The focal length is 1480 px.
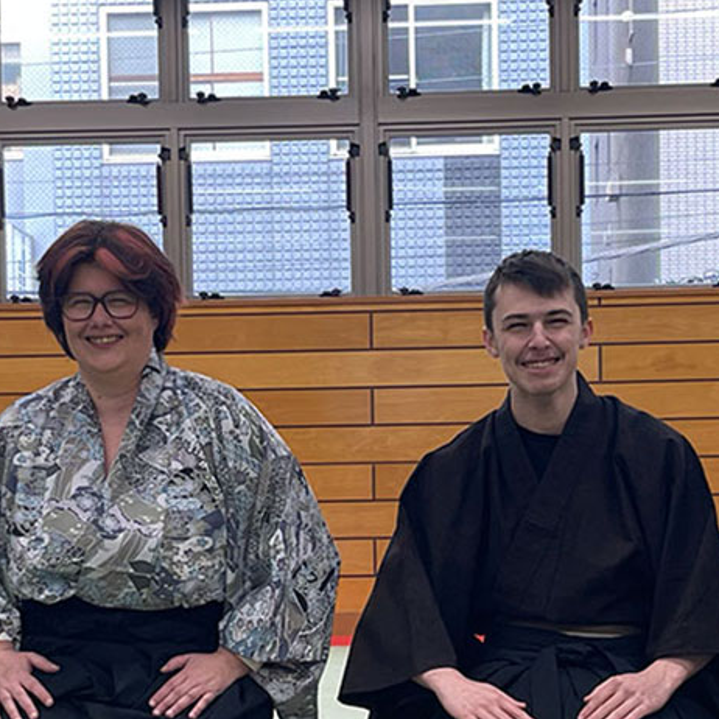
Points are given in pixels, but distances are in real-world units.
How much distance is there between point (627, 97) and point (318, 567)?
4711 mm

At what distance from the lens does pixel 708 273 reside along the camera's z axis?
23.6 ft

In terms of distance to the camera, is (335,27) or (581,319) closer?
(581,319)

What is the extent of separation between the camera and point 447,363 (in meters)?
6.97

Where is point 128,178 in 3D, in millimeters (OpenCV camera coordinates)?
(-1131, -883, 7326)

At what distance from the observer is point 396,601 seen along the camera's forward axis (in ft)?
9.54

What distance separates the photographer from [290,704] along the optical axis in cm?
293

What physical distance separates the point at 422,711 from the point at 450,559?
307mm

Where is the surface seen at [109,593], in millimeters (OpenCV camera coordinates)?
(-493, 462, 2892)

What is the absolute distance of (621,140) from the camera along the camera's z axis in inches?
286

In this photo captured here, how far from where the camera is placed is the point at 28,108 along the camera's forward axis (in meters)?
7.29

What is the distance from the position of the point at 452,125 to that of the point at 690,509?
4570mm

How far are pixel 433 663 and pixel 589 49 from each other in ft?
16.5

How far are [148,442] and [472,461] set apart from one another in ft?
2.15

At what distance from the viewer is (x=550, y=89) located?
285 inches

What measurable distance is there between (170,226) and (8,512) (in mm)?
4412

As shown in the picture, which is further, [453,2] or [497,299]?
[453,2]

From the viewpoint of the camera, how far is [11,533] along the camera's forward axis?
295 centimetres

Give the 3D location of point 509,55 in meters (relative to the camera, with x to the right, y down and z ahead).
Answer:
(0.72, -1.46, 7.28)

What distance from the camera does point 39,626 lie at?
295 centimetres

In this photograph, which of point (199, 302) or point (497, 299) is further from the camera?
point (199, 302)
